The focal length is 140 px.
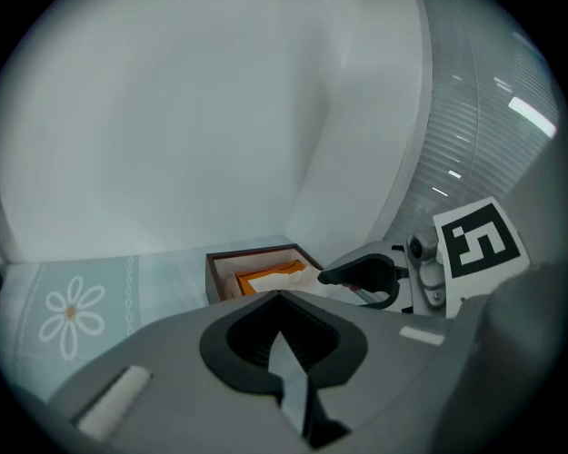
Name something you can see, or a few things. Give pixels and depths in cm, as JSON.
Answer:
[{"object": "box", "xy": [221, 270], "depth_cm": 21.6}]

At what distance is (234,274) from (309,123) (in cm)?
46.1

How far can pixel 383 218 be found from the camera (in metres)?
0.324

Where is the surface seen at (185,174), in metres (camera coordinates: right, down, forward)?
(-0.198, -0.106, 0.233)

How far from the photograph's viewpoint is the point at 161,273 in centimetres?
21.4

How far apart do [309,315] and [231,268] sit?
194 millimetres

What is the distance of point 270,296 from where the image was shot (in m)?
0.095

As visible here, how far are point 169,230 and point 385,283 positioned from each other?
401 mm

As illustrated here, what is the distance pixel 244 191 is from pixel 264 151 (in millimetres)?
116

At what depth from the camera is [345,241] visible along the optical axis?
399 mm

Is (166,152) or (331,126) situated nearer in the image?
(166,152)

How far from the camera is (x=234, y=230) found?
1.272 feet

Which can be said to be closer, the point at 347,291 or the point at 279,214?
the point at 347,291

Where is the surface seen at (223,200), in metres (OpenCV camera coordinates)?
(-0.151, -0.067, 0.319)

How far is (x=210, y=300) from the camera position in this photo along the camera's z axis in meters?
0.194

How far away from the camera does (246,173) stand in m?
0.328

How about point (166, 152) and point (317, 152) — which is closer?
point (166, 152)

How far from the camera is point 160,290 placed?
0.612ft
